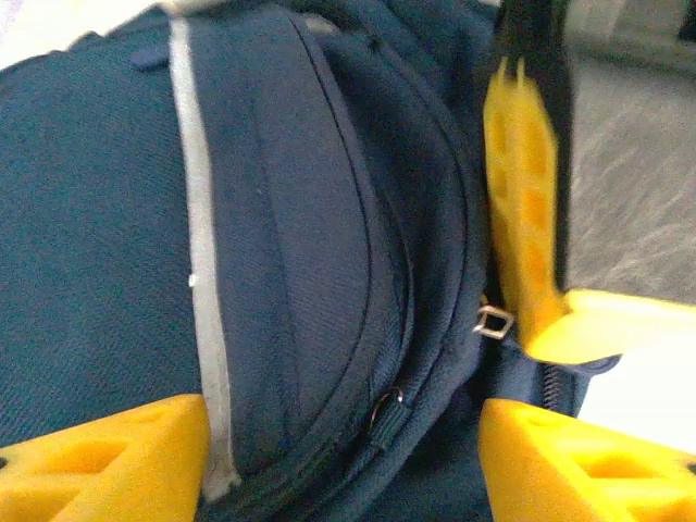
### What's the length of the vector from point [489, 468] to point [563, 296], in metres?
Estimated: 0.04 metres.

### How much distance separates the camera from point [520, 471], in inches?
I'd say 3 inches.

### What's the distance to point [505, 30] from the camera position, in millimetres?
87 millimetres or so.

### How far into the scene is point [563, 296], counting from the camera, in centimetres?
7 centimetres from the camera.

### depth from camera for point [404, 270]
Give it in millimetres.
The depth is 116 millimetres.

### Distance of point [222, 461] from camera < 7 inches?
yes

